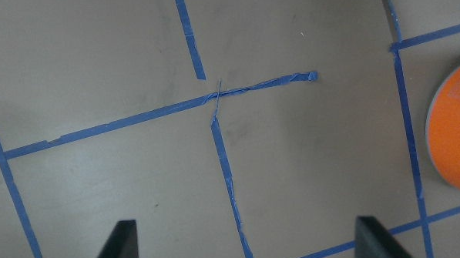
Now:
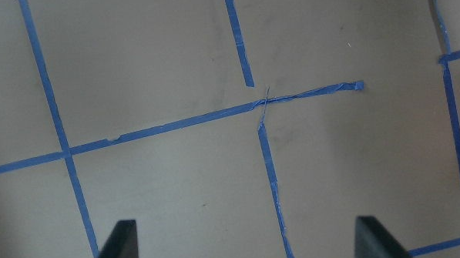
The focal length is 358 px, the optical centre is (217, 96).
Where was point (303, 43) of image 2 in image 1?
[256, 33]
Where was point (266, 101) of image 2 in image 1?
[218, 94]
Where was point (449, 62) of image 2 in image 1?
[400, 50]
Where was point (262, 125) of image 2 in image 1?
[215, 119]
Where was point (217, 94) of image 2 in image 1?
[166, 88]
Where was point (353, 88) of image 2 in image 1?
[306, 78]
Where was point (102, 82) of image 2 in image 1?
[38, 79]
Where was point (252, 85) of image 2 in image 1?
[203, 77]
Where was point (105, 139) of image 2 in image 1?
[44, 141]
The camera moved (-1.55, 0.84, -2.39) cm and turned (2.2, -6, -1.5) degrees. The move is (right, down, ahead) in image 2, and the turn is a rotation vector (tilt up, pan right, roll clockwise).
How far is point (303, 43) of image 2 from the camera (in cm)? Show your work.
Same point in image 1: (256, 33)
Lens distortion: small
With the camera's turn undone = (256, 33) rotated by (-2.2, 6, 1.5) degrees = (296, 48)
Disparity in x = 296 − 303 = -7 px, too small to triangulate
Depth by eye ≈ 43.8 cm
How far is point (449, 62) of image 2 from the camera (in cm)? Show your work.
Same point in image 1: (400, 50)
Lens distortion: small
With the camera's turn undone = (400, 50) rotated by (-2.2, 6, 1.5) degrees = (450, 67)
Disparity in y = 67 − 62 = 5 px, too small to triangulate
Depth by eye ≈ 44.0 cm
